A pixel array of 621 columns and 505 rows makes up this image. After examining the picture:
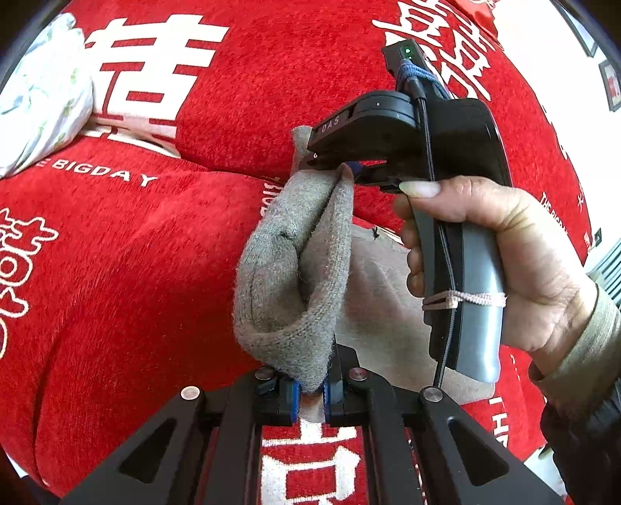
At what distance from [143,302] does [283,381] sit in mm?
156

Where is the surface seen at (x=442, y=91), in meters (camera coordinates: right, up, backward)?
(0.067, 0.090, -0.086)

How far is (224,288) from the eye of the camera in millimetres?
206

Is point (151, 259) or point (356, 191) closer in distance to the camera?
point (151, 259)

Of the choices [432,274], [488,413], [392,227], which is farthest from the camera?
[392,227]

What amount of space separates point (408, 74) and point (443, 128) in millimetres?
43

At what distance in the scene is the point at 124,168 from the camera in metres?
0.253

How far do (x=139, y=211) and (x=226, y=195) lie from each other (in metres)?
0.127

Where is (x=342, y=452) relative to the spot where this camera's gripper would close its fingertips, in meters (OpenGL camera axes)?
(0.023, -0.109, -0.012)

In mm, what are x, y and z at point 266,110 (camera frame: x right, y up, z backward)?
(-68, 226, -294)

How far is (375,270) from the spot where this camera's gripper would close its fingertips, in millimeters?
181

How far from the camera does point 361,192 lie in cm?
38.0

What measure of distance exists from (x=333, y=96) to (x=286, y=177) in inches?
6.04

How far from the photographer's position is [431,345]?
11.2 cm

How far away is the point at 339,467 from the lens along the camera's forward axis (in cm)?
13.3

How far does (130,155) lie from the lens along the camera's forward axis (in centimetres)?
27.9

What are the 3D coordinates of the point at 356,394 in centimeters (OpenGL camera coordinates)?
(1.6, -4.6, -7.5)

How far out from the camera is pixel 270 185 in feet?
1.215

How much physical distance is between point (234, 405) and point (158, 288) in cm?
16.2

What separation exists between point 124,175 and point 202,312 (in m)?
0.249

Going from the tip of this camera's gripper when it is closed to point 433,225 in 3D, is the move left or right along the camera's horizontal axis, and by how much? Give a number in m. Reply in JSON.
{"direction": "right", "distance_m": 0.065}

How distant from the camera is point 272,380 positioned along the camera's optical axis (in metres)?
0.080

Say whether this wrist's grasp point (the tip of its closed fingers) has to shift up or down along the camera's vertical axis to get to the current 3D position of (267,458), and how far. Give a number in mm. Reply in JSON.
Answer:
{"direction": "down", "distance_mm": 98}

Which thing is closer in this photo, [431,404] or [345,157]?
[431,404]

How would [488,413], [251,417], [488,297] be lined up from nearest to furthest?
[251,417], [488,297], [488,413]

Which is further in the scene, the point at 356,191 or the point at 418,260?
the point at 356,191

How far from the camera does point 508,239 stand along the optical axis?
0.085 metres
